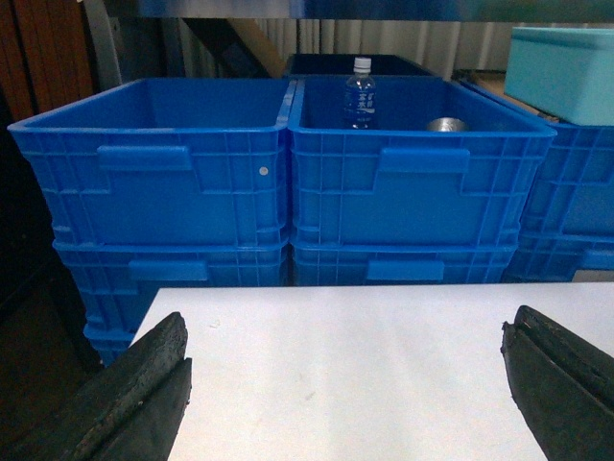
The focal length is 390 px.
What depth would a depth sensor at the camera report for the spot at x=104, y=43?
around 27 inches
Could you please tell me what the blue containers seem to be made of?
They seem to be made of plastic.
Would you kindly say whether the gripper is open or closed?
The gripper is open.
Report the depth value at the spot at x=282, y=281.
around 22 inches
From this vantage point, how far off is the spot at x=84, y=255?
around 20 inches
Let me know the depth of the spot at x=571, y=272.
around 23 inches
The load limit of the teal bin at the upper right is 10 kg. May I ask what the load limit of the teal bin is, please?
10 kg
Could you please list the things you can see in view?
Blue bins, a bottle, a teal bin, a round metallic item, a white surface and gripper fingers.
